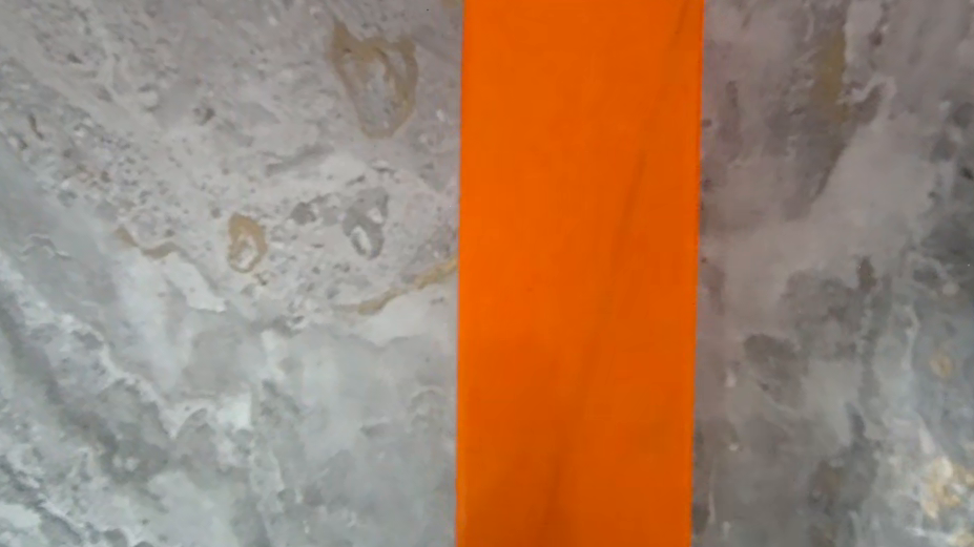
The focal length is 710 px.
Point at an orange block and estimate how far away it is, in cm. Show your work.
Location: (612, 513)
Edge pixels: (458, 366), (693, 372)
Size in pixels = √((693 - 458)² + (372 - 366)²) = 235 px
Actual size ≈ 2.7 cm
Distance = focal length × actual size / size in pixels = 710 × 2.7 / 235 = 8.2 cm
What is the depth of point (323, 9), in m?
0.106
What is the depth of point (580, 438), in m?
0.082
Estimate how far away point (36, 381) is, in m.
0.124
